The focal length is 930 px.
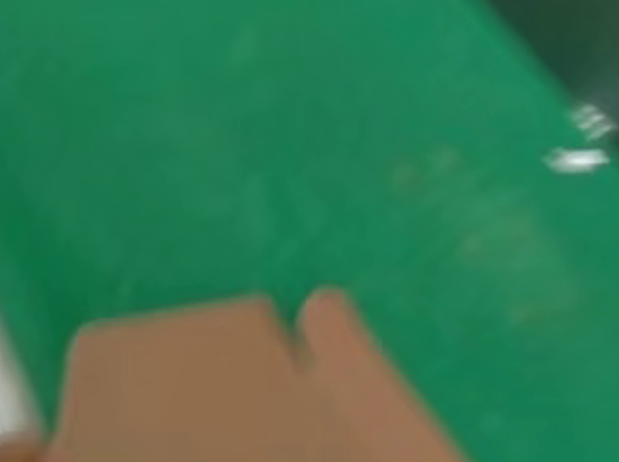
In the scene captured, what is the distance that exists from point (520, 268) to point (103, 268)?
1.017 feet

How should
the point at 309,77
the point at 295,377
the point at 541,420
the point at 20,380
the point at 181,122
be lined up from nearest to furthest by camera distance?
the point at 20,380, the point at 295,377, the point at 541,420, the point at 181,122, the point at 309,77

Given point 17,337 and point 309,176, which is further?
point 309,176

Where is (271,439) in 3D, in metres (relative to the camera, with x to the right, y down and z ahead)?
(-0.019, 0.106, 0.474)

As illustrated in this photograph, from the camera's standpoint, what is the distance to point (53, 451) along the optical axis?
39.7 centimetres

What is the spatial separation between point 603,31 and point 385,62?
7.687 ft

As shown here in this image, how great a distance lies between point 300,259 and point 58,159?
0.159 m

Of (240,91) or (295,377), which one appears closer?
(295,377)

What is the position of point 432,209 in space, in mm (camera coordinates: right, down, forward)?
(93, -16, 689)

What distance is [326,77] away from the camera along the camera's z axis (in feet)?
2.491

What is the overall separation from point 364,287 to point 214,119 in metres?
0.165

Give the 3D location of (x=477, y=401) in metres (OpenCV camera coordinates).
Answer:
(0.105, 0.106, 0.568)

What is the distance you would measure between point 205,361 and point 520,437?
0.210 meters

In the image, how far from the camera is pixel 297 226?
617mm

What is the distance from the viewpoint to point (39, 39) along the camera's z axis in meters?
0.647

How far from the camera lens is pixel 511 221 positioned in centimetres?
71.9

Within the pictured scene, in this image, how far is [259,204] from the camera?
2.030 feet

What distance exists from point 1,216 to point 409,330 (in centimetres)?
25.1

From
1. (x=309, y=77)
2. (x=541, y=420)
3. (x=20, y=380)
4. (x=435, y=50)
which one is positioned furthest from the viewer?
(x=435, y=50)

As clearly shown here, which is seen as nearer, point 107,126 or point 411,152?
point 107,126

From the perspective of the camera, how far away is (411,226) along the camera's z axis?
0.665 metres

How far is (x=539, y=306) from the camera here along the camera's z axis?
0.658 m

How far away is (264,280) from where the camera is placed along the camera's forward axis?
1.870ft
